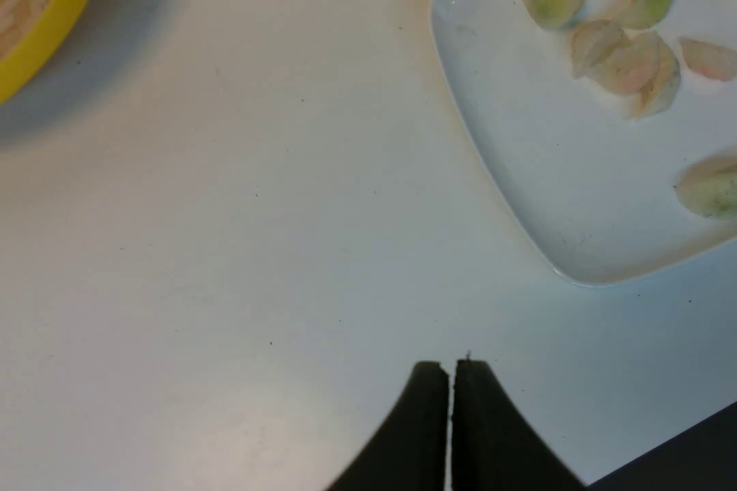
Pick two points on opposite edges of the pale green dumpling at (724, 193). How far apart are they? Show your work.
Actual size ~ 3.2 cm
Opposite edges: (718, 170), (731, 217)
Size in the image = sqrt((731 - 718)**2 + (217 - 170)**2) = 49 px
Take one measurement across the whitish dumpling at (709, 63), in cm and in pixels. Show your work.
Actual size ~ 2.4 cm
Opposite edges: (706, 77), (715, 44)
Size in the image = sqrt((715 - 706)**2 + (77 - 44)**2) = 34 px
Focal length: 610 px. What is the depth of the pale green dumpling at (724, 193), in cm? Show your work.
Depth = focal length * actual size / size in the image = 610 * 3.2 / 49 = 39.8 cm
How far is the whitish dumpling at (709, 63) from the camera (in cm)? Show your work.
Depth = focal length * actual size / size in the image = 610 * 2.4 / 34 = 43.1 cm
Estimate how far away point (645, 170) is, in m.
0.41
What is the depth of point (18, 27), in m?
0.33
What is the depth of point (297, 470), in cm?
36.0
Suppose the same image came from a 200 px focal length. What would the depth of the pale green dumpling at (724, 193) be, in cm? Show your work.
Depth = focal length * actual size / size in the image = 200 * 3.2 / 49 = 13.1 cm
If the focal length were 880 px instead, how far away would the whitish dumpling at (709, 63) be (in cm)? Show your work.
Depth = focal length * actual size / size in the image = 880 * 2.4 / 34 = 62.1 cm
